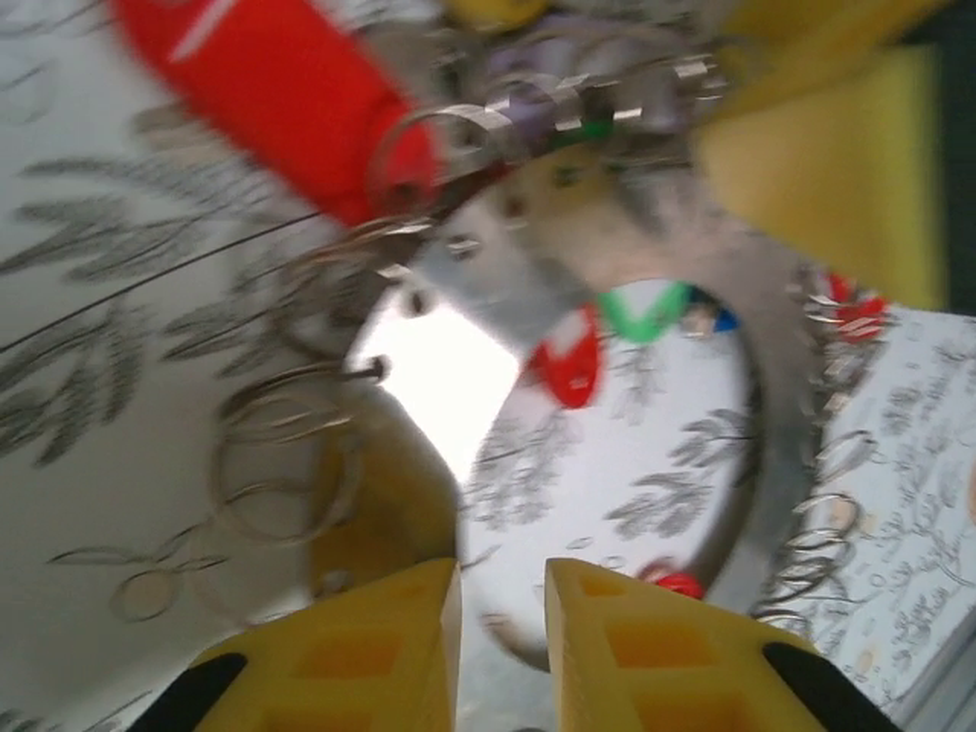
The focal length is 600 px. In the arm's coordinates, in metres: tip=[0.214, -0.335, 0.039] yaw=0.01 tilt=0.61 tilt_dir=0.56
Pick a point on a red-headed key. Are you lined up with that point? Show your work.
Red-headed key: at (266, 69)
Spot straight below the gripper: (440, 531)
Gap right in the image ≈ -0.028 m
Gap up in the image ≈ 0.076 m
Image right, in the arm's axes = (cos(yaw), sin(yaw)) = (cos(0.01), sin(0.01)) = (1.000, 0.010)
Image up, in the arm's axes = (-sin(yaw), cos(yaw)) = (-0.010, 1.000)
Move = gap right × image right + gap up × image up = -0.028 × (1.000, 0.010) + 0.076 × (-0.010, 1.000) = (-0.029, 0.076) m
Target = tip + move = (0.214, -0.335) + (-0.029, 0.076) = (0.185, -0.259) m
Length of the move = √((-0.029)² + 0.076²) = 0.081 m
Lined up (within 0.02 m)? 0.081 ≥ 0.02, so no
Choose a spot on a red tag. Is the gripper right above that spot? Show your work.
Red tag: at (568, 366)
Spot straight below the gripper: (440, 531)
Gap right in the image ≈ 0.025 m
Gap up in the image ≈ 0.031 m
Image right, in the arm's axes = (cos(yaw), sin(yaw)) = (cos(0.01), sin(0.01)) = (1.000, 0.010)
Image up, in the arm's axes = (-sin(yaw), cos(yaw)) = (-0.010, 1.000)
Move = gap right × image right + gap up × image up = 0.025 × (1.000, 0.010) + 0.031 × (-0.010, 1.000) = (0.025, 0.031) m
Target = tip + move = (0.214, -0.335) + (0.025, 0.031) = (0.239, -0.304) m
Length of the move = √(0.025² + 0.031²) = 0.040 m
Lined up (within 0.02 m)? 0.040 ≥ 0.02, so no
